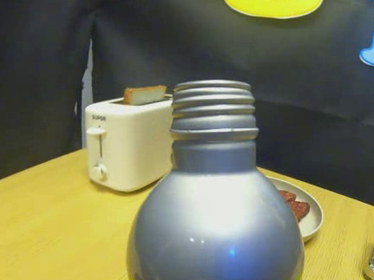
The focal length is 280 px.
What is the distance between the tabletop located at x=41, y=237 and the white toaster located at x=127, y=141, measured point to point?
Answer:
0.214 m
So how far away from us is the small plate located at x=314, y=215 in this picture?
Answer:
0.377 m
What's the camera depth reading for the bottle located at x=215, y=254?
Answer:
0.068 m
What depth does the camera see the white toaster located at x=127, y=141 at?
Answer:
0.453 m
What's the range from the camera to the tabletop located at x=41, y=237?
Answer:
0.353 m
From this vantage point, how far off is point x=216, y=203?
Answer:
0.077 m
